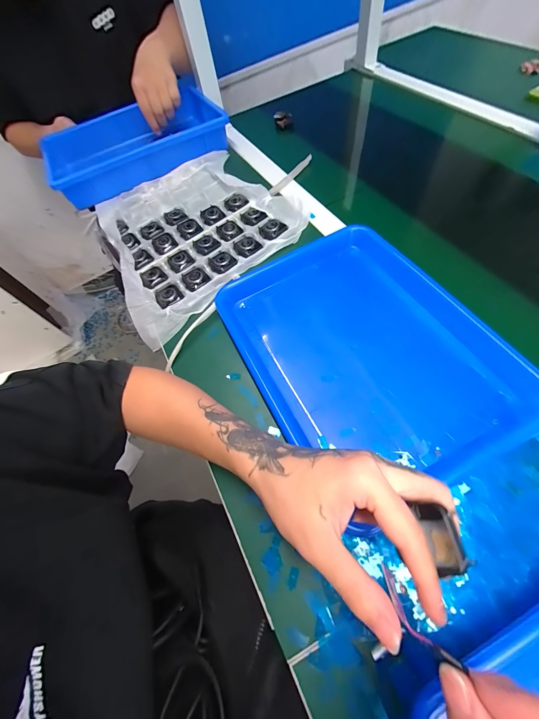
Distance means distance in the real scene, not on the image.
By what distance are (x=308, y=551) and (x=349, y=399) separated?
0.586 ft

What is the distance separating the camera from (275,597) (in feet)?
0.813

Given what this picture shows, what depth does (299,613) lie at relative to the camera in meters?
0.241

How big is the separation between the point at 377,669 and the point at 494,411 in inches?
9.87

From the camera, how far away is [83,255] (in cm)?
139.9

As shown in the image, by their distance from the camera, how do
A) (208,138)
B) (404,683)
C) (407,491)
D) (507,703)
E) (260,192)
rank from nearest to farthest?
(507,703), (407,491), (404,683), (260,192), (208,138)

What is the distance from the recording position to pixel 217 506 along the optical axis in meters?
0.477

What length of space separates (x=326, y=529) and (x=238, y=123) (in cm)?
86.9

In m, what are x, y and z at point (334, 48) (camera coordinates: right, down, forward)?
(0.275, -1.310, 1.177)

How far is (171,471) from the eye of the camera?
1.086 metres

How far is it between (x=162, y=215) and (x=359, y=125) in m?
0.667

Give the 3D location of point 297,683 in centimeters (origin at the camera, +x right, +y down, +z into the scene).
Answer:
(2.2, 25.6, 22.1)

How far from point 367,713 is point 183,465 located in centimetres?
99.5

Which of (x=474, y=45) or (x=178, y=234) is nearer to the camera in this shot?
(x=178, y=234)

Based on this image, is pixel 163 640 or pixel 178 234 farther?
pixel 178 234

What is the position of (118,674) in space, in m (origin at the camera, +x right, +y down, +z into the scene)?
(-0.129, 0.270, 0.240)

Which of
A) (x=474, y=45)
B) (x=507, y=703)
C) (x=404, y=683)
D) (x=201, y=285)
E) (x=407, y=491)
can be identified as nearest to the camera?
(x=507, y=703)

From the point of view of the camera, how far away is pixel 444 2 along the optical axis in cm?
120.9

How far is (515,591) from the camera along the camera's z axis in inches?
8.87

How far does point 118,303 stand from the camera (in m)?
1.479

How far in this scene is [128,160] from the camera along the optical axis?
572 mm

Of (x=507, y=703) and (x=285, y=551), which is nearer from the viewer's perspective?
(x=507, y=703)

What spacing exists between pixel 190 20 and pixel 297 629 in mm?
882
